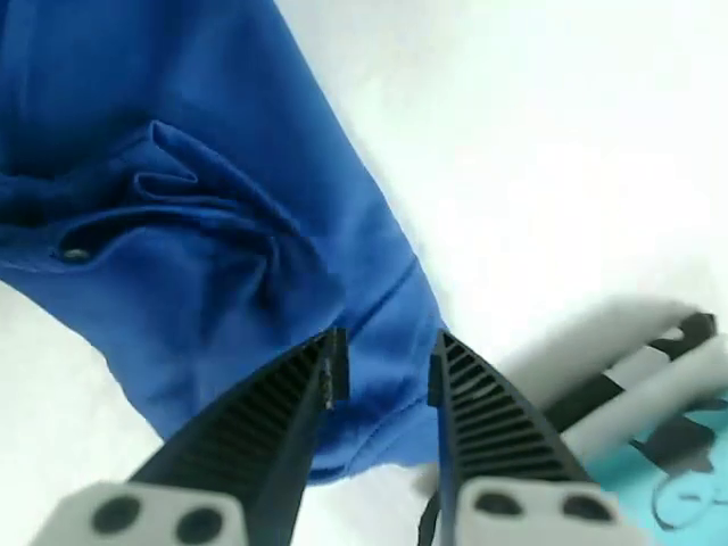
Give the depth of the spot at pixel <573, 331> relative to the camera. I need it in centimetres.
20.7 centimetres
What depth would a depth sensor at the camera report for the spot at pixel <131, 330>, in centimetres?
16.8 centimetres
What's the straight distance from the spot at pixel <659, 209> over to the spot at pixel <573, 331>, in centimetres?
5.6 centimetres
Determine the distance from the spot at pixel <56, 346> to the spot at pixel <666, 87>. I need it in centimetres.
23.3 centimetres
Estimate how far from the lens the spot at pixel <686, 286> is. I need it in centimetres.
20.7 centimetres
